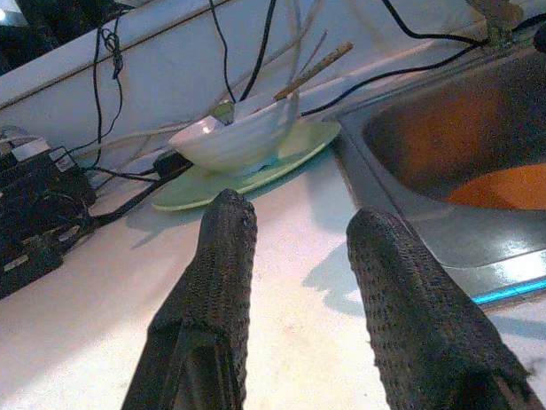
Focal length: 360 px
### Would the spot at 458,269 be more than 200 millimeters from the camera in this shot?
no

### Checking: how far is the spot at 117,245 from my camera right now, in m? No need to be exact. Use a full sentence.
The spot at 117,245 lies at roughly 0.37 meters from the camera.

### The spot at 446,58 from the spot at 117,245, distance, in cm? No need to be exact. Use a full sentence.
As the crow flies, the spot at 446,58 to the spot at 117,245 is 51 centimeters.

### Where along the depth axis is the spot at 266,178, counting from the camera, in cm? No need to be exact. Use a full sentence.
The spot at 266,178 lies at roughly 34 centimeters from the camera.

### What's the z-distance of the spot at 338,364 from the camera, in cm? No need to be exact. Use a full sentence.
The spot at 338,364 sits 15 centimeters from the camera.

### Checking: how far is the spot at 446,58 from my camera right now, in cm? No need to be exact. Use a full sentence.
The spot at 446,58 is at a depth of 51 centimeters.

